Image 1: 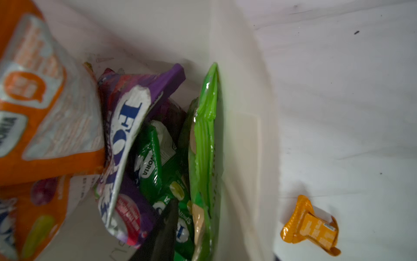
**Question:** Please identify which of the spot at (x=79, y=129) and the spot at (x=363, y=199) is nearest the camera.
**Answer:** spot at (x=79, y=129)

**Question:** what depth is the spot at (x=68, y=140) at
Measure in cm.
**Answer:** 8.6

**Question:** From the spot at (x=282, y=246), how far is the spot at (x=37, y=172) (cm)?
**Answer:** 31.1

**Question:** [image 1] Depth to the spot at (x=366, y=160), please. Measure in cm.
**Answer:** 22.4

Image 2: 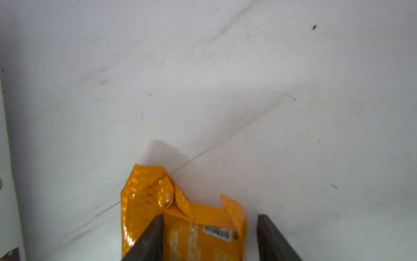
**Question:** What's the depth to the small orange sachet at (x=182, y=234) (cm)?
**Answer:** 8.5

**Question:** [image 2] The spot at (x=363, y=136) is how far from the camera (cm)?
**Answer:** 8.6

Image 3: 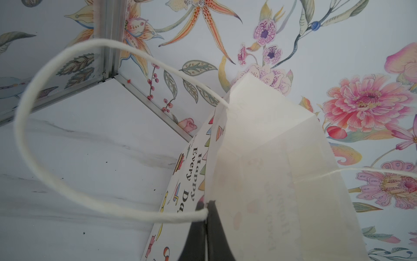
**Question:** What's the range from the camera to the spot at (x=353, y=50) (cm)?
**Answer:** 23.5

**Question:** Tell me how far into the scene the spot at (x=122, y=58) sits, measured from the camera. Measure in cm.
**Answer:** 41.5

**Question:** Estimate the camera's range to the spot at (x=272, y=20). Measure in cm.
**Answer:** 25.2

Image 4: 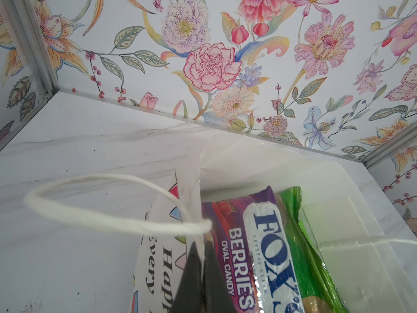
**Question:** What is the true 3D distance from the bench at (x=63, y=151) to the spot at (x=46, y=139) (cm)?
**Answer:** 5.1

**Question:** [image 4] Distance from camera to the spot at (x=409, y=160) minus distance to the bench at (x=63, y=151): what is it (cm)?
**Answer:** 29.4

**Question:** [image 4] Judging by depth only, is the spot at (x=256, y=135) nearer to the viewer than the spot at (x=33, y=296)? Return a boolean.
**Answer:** False

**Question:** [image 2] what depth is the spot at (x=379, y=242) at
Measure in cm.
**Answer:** 8.8

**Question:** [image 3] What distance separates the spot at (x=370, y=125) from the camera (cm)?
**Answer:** 28.4

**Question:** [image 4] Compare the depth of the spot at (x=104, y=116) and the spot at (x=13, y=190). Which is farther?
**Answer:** spot at (x=104, y=116)

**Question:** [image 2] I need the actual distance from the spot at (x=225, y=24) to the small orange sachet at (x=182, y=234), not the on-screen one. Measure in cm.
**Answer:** 10.4

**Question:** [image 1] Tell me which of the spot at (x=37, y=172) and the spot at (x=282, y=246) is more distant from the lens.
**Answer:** spot at (x=282, y=246)

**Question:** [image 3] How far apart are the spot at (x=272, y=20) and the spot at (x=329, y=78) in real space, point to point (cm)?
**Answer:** 14.2

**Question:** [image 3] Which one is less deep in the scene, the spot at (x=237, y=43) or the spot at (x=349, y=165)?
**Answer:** spot at (x=237, y=43)

